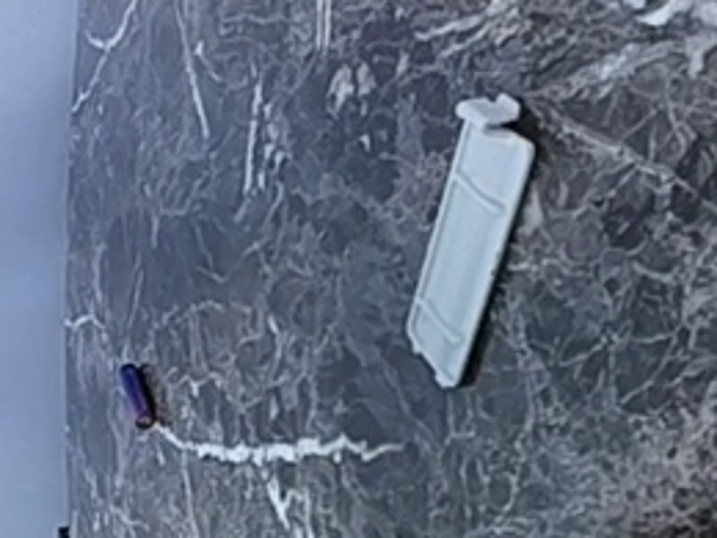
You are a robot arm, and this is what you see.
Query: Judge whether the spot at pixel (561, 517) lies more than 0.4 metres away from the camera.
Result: No
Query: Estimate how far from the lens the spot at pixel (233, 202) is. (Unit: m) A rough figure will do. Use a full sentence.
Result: The spot at pixel (233, 202) appears at a camera distance of 0.34 metres.
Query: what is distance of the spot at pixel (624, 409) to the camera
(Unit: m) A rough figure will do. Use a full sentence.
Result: Seen from the camera, the spot at pixel (624, 409) lies at a depth of 0.15 metres.
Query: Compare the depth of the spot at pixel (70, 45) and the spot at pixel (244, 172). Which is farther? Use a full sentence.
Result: From the camera's viewpoint, the farther of the spot at pixel (70, 45) and the spot at pixel (244, 172) is the spot at pixel (70, 45).
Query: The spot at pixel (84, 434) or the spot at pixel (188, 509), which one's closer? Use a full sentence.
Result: Between the spot at pixel (188, 509) and the spot at pixel (84, 434), the one closer to the camera is the spot at pixel (188, 509).
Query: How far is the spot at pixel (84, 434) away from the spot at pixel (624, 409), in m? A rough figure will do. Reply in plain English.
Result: Straight-line distance, the spot at pixel (84, 434) to the spot at pixel (624, 409): 0.55 metres.
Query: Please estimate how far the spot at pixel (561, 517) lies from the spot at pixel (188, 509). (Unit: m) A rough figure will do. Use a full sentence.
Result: The distance separating the spot at pixel (561, 517) and the spot at pixel (188, 509) is roughly 0.25 metres.
